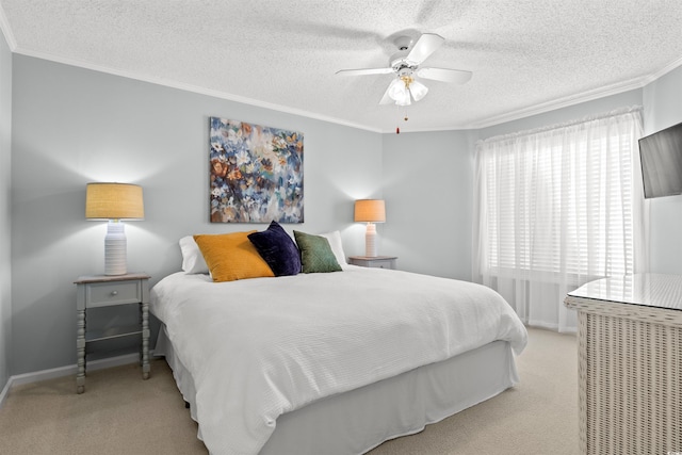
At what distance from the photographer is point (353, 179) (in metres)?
4.75

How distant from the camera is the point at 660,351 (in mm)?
1277

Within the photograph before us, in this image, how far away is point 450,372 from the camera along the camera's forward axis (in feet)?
7.14

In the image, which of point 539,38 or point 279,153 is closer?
point 539,38

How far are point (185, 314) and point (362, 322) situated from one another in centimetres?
104

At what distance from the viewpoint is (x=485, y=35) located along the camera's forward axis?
2.53 metres

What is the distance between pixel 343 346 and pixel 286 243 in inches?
63.2

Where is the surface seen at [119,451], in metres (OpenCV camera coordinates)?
(-1.13, 1.15, 1.83)

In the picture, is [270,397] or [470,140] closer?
[270,397]

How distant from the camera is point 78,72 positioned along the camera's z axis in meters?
2.94

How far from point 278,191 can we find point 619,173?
347cm

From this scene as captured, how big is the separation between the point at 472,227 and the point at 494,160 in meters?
0.90

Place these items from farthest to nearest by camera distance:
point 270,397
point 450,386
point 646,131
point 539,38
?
point 646,131 > point 539,38 > point 450,386 > point 270,397

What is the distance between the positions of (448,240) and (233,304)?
3566 millimetres

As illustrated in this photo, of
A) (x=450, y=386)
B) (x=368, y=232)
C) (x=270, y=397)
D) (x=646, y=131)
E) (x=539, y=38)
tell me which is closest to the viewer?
(x=270, y=397)

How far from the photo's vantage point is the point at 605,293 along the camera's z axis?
4.88 ft

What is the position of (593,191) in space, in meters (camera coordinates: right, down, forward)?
(2.60, -0.37, 3.68)

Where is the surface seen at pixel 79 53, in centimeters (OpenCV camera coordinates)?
(-206, -137, 281)

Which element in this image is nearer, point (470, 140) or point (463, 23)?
point (463, 23)

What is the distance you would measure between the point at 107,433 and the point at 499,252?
4200 millimetres

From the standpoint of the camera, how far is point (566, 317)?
3828mm

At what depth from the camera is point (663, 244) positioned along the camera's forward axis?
10.3 ft

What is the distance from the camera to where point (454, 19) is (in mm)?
2326
